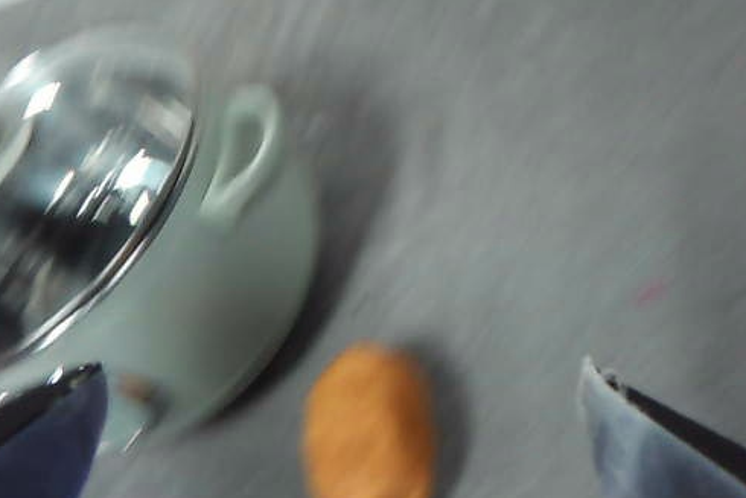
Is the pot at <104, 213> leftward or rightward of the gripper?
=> left
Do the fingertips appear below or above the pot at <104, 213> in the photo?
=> below
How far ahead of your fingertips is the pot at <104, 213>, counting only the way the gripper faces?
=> 313 millimeters
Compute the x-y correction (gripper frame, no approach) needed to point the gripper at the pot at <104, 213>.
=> left: 165 millimeters, down: 69 millimeters
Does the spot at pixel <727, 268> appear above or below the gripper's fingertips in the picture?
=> above
